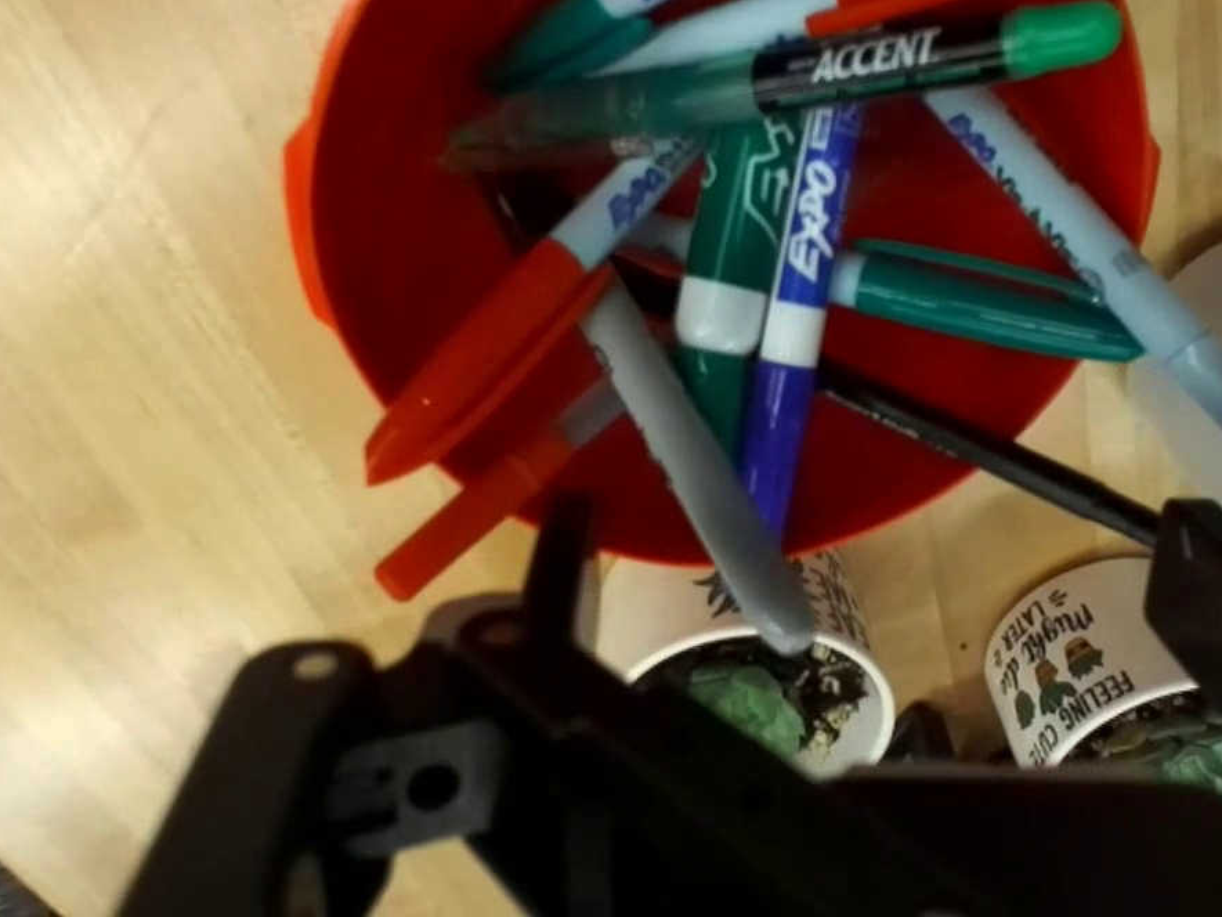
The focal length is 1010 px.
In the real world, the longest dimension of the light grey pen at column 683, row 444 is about 8 centimeters.
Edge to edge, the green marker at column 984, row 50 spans 1 centimeter.
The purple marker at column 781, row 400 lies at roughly 19 centimeters from the camera.
